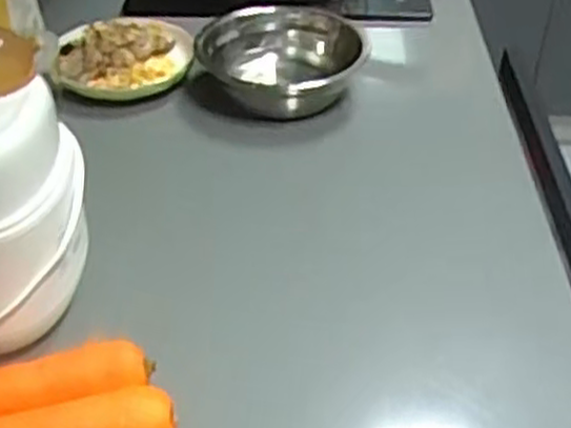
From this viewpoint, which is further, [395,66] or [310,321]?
[395,66]

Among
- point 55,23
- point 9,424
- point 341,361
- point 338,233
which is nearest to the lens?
point 9,424

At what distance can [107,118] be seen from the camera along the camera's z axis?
3.120ft

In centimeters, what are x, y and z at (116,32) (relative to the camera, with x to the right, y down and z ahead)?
(-21.9, -23.6, 105.5)

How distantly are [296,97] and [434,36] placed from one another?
443mm

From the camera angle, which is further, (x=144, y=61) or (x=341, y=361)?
(x=341, y=361)

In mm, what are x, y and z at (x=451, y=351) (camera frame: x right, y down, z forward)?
(253, 210, 1291)

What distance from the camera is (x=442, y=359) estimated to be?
1298 mm

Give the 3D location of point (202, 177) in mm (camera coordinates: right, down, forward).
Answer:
(-101, -45, 1003)

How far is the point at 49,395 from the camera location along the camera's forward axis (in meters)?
0.579

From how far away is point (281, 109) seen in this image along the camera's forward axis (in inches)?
37.78

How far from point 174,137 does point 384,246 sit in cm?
35.8

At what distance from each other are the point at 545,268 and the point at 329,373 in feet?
1.168

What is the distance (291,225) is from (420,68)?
0.427 meters

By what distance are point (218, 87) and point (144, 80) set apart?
9.2 centimetres

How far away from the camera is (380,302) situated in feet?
4.006

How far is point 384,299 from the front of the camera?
1.219 metres

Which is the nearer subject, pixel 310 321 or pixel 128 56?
pixel 128 56

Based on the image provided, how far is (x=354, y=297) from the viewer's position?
120.2 centimetres

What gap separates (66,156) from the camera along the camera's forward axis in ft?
2.154

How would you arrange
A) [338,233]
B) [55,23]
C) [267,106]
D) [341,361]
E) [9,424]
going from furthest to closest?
[55,23] > [341,361] > [338,233] > [267,106] > [9,424]

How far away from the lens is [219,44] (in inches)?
40.44

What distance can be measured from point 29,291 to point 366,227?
1.930 ft
